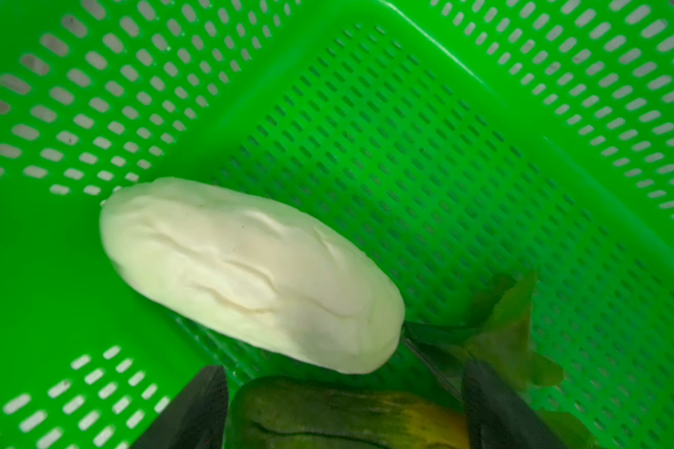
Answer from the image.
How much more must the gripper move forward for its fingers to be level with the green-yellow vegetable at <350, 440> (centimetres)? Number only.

1.3

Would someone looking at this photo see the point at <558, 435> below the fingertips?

yes

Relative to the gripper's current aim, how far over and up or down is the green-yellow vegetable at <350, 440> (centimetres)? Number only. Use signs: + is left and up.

[-0.5, -5.1]

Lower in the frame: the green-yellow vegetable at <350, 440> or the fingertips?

the green-yellow vegetable at <350, 440>

